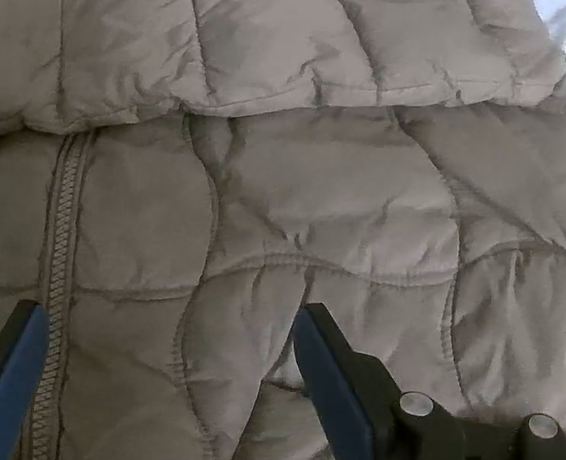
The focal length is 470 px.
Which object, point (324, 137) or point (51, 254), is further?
point (324, 137)

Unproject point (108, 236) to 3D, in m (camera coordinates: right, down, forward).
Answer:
(-0.066, 0.003, 0.170)

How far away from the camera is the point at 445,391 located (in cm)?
15.0

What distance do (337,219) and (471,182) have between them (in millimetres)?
61

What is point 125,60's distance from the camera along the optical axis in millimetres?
186

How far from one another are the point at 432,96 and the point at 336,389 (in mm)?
146

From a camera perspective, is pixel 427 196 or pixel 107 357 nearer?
pixel 107 357

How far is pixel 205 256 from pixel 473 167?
116 mm

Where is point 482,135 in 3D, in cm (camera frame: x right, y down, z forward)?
(9.1, -3.9, 19.3)

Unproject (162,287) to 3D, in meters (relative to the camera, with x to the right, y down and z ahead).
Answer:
(-0.043, 0.021, 0.164)

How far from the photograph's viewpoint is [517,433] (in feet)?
0.26

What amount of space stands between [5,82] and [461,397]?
231 millimetres

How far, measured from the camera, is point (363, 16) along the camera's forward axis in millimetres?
199

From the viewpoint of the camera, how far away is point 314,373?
10.4 centimetres

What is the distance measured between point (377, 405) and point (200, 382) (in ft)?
0.27

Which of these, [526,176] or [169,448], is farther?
[526,176]

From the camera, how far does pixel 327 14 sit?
19.8cm

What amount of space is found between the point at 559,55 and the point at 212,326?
0.724 ft

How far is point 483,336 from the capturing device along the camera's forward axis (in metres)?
0.16

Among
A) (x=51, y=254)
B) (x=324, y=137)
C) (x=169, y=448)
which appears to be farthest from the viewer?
(x=324, y=137)

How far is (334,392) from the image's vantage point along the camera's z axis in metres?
0.09

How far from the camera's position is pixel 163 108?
191 millimetres

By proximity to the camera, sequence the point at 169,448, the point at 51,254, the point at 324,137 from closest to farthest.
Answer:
1. the point at 169,448
2. the point at 51,254
3. the point at 324,137
